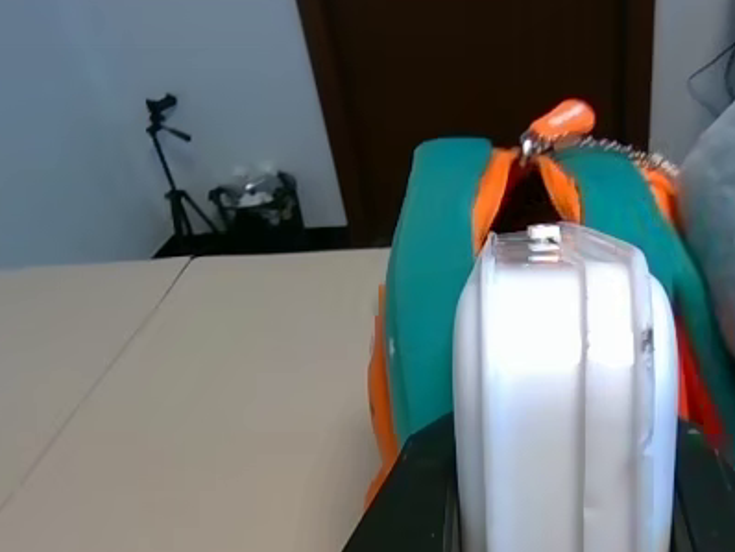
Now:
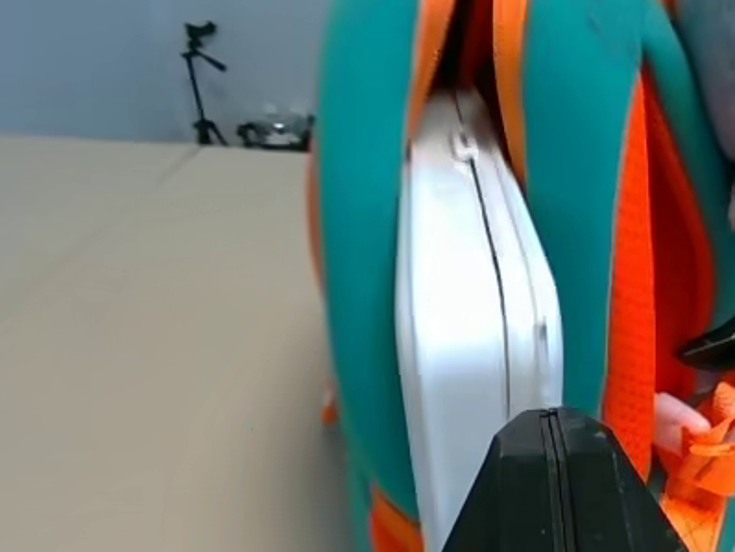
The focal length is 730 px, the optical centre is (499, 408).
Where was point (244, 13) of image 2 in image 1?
[204, 82]
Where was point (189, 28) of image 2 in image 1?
[149, 104]
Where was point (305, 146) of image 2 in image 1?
[278, 204]
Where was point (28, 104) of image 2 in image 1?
[5, 204]
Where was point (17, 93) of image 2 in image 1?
out of view
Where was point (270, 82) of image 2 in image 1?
[236, 145]
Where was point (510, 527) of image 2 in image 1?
on the gripper
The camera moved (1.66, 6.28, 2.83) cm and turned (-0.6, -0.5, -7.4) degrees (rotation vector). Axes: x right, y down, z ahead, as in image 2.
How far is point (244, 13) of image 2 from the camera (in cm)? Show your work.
Same point in image 1: (204, 82)
Lens distortion: small
With the camera's turn undone = (204, 82) rotated by (0.6, 0.5, 7.4) degrees = (255, 39)
Parallax in y = 39 − 13 = 26 px
Pixels from centre = 39 − 408 = -369 px
Depth = (focal length × move down − pixels from centre × move ahead) / parallax = (730 × 6.28 − (-369) × 2.83) / 26 = (4584.4 − (-1044.27)) / 26 = 5628.67 / 26 = 216.5 cm
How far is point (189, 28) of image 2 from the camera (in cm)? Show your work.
Same point in image 1: (149, 104)
Lens distortion: small
With the camera's turn undone = (149, 104) rotated by (0.6, 0.5, 7.4) degrees = (198, 54)
Parallax in y = 54 − 28 = 26 px
Pixels from centre = 54 − 408 = -354 px
Depth = (focal length × move down − pixels from centre × move ahead) / parallax = (730 × 6.28 − (-354) × 2.83) / 26 = (4584.4 − (-1001.82)) / 26 = 5586.22 / 26 = 214.9 cm
